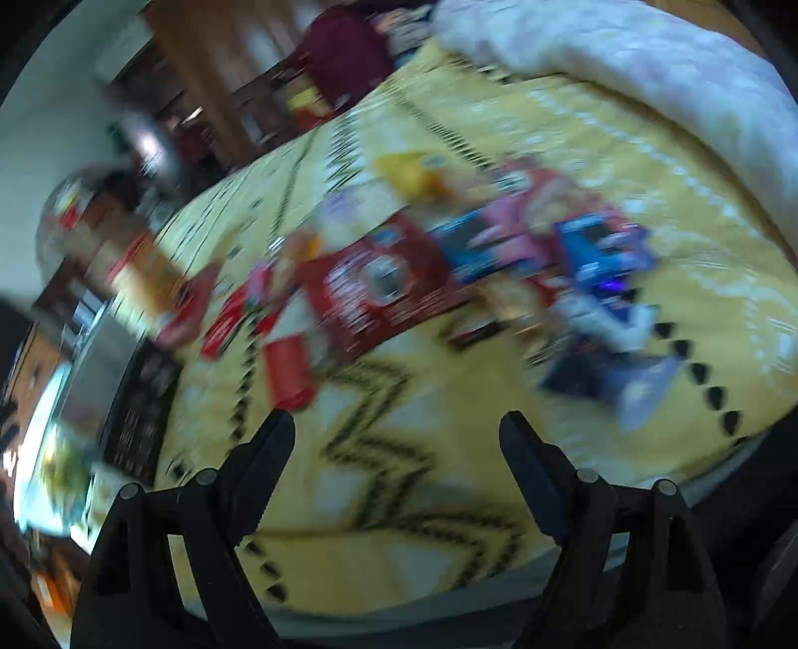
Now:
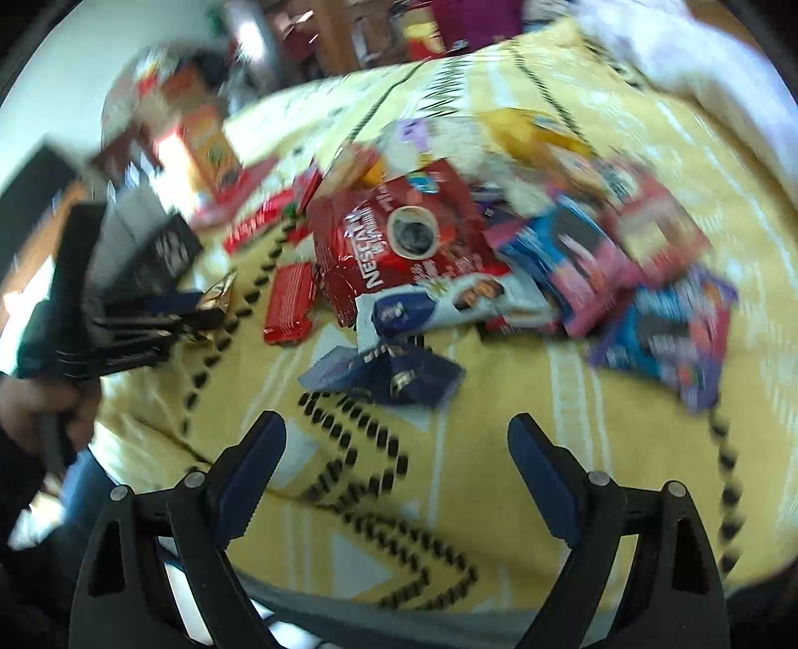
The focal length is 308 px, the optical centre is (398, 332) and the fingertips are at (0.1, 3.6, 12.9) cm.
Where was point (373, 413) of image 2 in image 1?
[391, 435]
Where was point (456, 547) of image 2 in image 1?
[497, 512]
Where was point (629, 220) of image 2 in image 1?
[527, 209]
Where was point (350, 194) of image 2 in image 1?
[319, 264]
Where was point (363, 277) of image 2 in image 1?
[351, 330]
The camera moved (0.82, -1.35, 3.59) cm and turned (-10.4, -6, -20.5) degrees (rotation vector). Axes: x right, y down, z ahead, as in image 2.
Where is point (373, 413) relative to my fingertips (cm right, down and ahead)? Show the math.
Match in image 1: (391, 435)
Lens distortion: small
Without the rotation = (391, 435) rotated by (10.4, 6, 20.5) degrees = (398, 374)
Parallax in y = 374 − 413 = -39 px
Pixels from centre = 374 − 332 = 42 px
Depth = (focal length × move down − pixels from centre × move ahead) ÷ parallax = (308 × (-1.35) − 42 × 3.59) ÷ (-39) = (-415.8 − 150.78) ÷ (-39) = -566.58 ÷ (-39) = 14.5 cm
Right of the camera = (x − centre x) × depth ÷ focal length = (373 − 398) × 14.5 ÷ 308 = -1.2 cm
Down from the camera = (y − centre y) × depth ÷ focal length = (413 − 332) × 14.5 ÷ 308 = 3.8 cm
Offset = (right, down, depth) − fingertips = (-1.2, 3.8, 14.5) − (0.1, 3.6, 12.9) = (-1.3, 0.2, 1.6) cm
Is that point where the fingertips would close? maybe
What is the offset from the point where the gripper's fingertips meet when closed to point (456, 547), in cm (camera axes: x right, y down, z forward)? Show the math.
Match in image 1: (497, 512)
Lens distortion: too large to triangulate
Depth by eye ≈ 11.0 cm
Right of the camera ≈ 2.6 cm
Down from the camera ≈ 9.5 cm
Offset = (right, down, depth) − fingertips = (2.6, 9.5, 11.0) − (0.1, 3.6, 12.9) = (2.5, 5.9, -1.9) cm
Is that point where the fingertips would close? no
